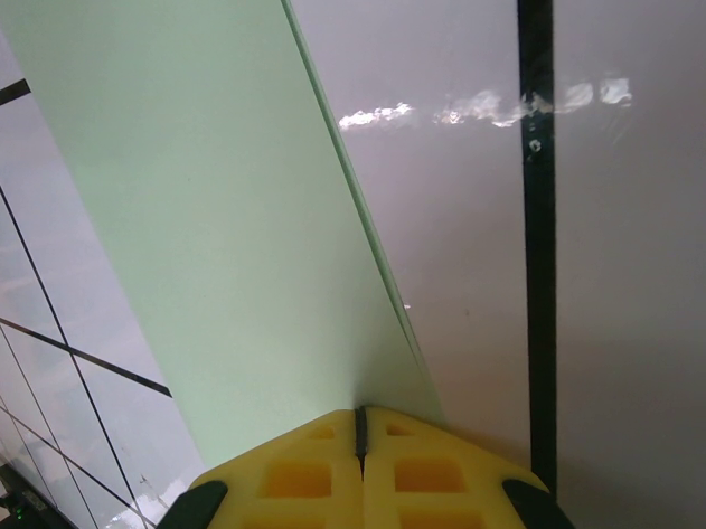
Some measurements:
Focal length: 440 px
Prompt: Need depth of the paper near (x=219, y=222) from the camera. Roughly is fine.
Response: 98 millimetres

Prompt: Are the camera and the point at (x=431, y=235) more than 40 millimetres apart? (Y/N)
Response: Y

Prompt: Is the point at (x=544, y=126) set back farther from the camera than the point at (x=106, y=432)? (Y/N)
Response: N

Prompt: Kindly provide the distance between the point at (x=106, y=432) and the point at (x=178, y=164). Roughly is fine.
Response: 170 millimetres

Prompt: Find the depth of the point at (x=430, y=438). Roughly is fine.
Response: 75 millimetres

